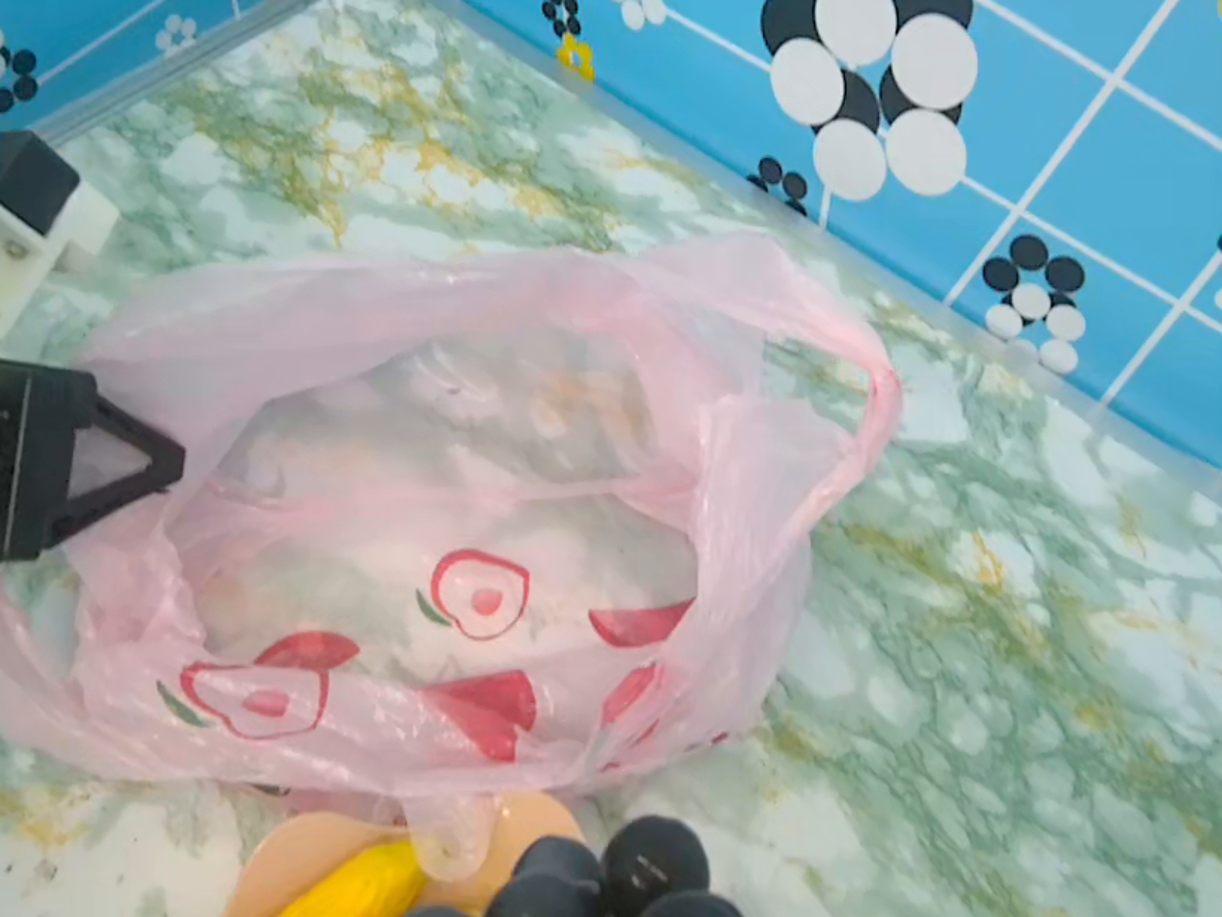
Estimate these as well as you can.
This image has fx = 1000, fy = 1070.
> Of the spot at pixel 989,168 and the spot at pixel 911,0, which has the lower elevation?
the spot at pixel 989,168
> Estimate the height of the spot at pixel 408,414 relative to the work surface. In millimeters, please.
0 mm
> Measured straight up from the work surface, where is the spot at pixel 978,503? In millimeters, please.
0 mm
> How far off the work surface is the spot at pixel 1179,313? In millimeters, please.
60 mm
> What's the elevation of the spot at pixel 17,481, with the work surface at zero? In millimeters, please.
152 mm
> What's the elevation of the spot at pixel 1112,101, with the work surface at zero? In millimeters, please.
153 mm
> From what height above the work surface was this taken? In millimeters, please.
475 mm
